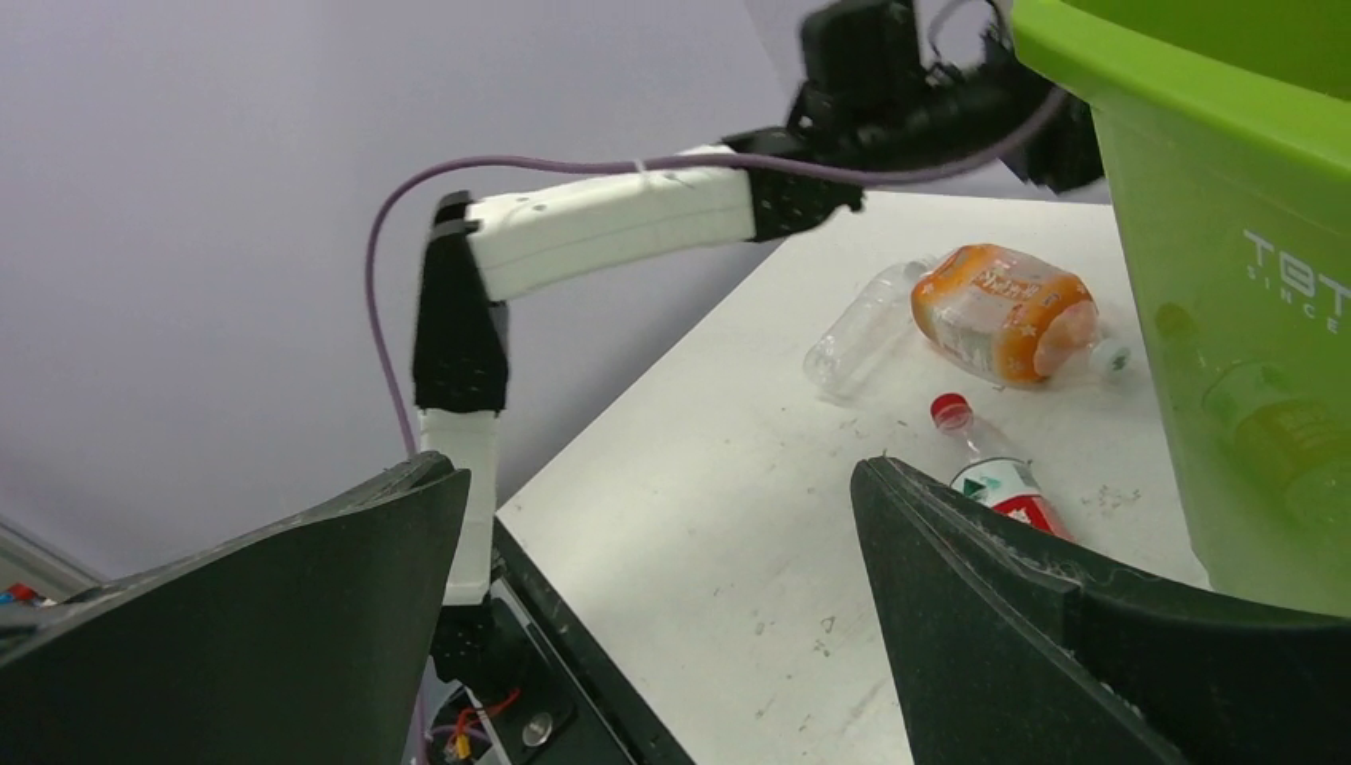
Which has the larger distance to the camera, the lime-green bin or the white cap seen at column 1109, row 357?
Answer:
the white cap
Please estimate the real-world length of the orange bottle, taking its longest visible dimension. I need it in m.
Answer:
approximately 0.195 m
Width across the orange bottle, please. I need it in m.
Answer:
approximately 0.117 m
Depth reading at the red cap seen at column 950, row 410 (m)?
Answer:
approximately 0.604 m
